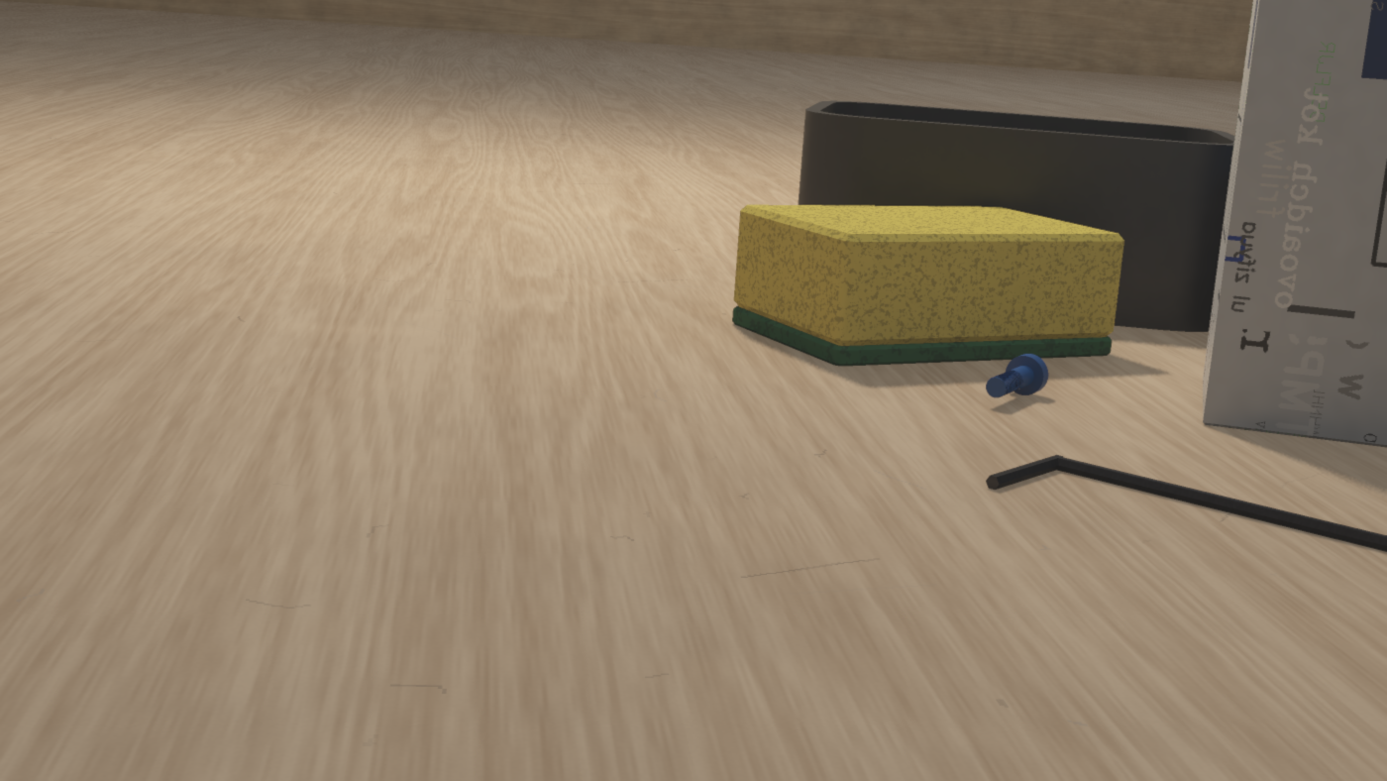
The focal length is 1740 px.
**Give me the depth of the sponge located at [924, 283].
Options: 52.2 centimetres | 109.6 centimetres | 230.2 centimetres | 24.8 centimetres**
52.2 centimetres

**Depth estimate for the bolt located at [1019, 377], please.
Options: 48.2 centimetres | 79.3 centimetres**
48.2 centimetres

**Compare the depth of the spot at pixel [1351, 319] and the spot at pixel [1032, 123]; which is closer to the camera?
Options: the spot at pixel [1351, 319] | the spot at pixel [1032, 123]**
the spot at pixel [1351, 319]

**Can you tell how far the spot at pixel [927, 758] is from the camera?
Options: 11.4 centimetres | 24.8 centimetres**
24.8 centimetres

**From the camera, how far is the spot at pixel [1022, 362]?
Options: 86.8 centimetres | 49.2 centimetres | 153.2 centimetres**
49.2 centimetres

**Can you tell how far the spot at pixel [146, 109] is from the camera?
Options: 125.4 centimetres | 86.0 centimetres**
125.4 centimetres

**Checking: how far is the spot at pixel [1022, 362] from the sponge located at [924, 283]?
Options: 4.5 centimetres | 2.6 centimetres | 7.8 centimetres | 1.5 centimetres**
4.5 centimetres

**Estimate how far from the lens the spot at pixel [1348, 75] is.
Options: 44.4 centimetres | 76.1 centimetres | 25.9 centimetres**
44.4 centimetres

